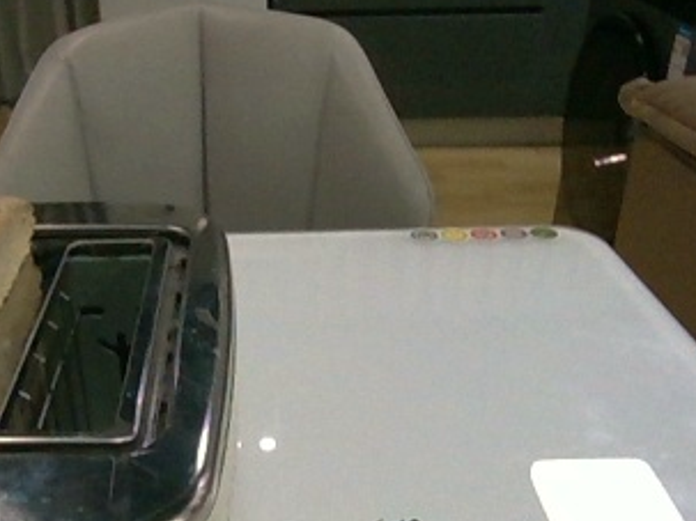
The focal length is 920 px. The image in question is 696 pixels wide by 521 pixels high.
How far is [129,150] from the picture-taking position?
996 mm

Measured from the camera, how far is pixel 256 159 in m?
1.017

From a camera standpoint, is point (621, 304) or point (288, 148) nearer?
point (621, 304)

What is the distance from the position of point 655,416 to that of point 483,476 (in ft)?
0.463

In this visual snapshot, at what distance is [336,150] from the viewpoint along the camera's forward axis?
1.004m

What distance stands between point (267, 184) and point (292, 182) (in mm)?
28

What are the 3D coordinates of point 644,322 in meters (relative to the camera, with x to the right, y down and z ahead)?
(0.225, 0.050, 0.741)

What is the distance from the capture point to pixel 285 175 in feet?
3.343

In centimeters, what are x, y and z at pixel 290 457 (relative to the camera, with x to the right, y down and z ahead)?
(-3.6, 12.3, 56.2)

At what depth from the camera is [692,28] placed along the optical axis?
1.821m

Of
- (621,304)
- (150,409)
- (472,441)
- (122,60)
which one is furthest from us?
(122,60)

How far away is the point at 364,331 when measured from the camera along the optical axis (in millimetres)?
708

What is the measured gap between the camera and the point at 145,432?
0.868 feet

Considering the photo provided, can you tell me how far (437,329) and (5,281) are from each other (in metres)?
0.437

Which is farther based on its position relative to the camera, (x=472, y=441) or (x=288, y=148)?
(x=288, y=148)

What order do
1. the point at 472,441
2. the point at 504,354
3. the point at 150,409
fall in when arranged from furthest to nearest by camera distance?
the point at 504,354, the point at 472,441, the point at 150,409

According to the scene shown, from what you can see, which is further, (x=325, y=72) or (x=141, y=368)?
(x=325, y=72)

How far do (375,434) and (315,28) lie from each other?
575mm

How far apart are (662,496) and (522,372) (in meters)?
0.142

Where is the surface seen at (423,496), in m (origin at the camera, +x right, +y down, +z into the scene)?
(0.044, 0.139, 0.538)

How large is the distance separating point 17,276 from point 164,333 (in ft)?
0.242

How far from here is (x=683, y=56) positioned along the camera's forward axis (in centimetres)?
183.2

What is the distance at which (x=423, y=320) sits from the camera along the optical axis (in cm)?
72.7
